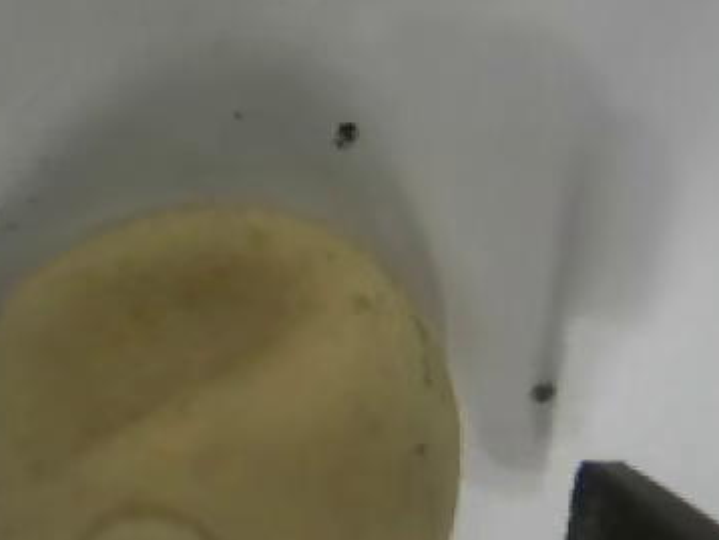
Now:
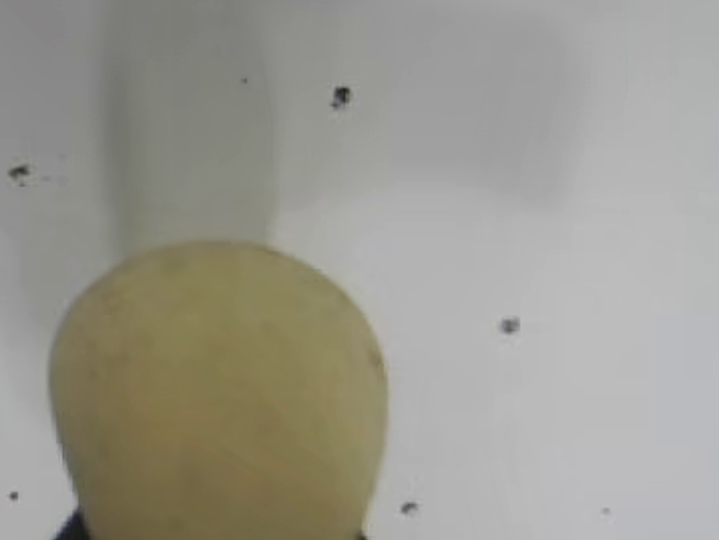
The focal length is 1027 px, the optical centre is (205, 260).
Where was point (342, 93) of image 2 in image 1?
[347, 130]
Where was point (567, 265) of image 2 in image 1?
[592, 321]
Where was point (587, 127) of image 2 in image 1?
[614, 169]
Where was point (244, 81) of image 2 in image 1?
[230, 120]
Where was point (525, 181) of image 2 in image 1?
[544, 229]
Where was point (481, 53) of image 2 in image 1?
[494, 88]
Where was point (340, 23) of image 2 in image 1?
[337, 55]
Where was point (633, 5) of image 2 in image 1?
[665, 33]
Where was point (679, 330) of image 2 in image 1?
[717, 391]
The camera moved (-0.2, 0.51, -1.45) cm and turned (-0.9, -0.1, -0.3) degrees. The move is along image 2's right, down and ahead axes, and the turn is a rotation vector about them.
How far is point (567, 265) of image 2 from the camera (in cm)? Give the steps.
Same point in image 1: (592, 321)
Lens distortion: small
Corrected for the turn = (592, 321) rotated by (0.9, 0.1, 0.3) degrees = (593, 307)
Disparity in y = 307 - 265 = 42 px
Pixels from centre = 307 - 260 = 47 px
Depth = (focal length × move down - pixels from centre × move ahead) / disparity = (1027 × 0.51 - 47 × (-1.45)) / 42 = (523.77 - (-68.15)) / 42 = 591.92 / 42 = 14.1 cm
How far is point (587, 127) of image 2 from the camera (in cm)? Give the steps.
Same point in image 1: (614, 169)
Lens distortion: small
Corrected for the turn = (614, 169) rotated by (0.9, 0.1, 0.3) degrees = (617, 155)
Disparity in x = 617 - 587 = 30 px
Pixels from centre = 617 - 205 = 412 px
Depth = (focal length × move right - pixels from centre × move ahead) / disparity = (1027 × (-0.2) - 412 × (-1.45)) / 30 = (-205.4 - (-597.4)) / 30 = 392 / 30 = 13.1 cm
